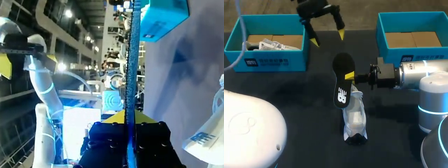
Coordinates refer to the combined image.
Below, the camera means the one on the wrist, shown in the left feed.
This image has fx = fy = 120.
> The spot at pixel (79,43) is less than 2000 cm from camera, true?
yep
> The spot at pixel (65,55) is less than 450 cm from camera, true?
nope
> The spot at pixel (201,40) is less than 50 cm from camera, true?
yep
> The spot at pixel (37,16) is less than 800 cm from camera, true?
yep
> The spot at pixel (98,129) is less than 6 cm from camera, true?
nope
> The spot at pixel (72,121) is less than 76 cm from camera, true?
nope
